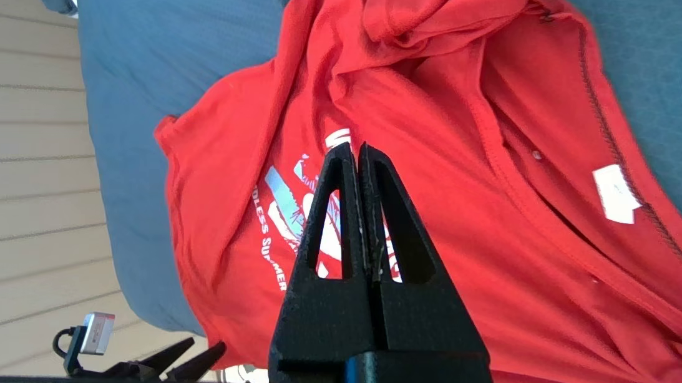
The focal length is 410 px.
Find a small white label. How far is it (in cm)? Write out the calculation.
Pixel: (619, 202)
Endpoints: (610, 165), (627, 223)
Apparent size = √((627 - 610)² + (223 - 165)²) = 60 px
Actual size ≈ 3.2 cm
Depth = focal length · actual size / apparent size = 410 · 3.2 / 60 = 21.9 cm
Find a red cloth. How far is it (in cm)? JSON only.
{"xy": [436, 58], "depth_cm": 27.7}
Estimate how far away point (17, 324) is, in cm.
122.2
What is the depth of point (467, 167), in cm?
26.9
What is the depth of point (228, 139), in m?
0.459
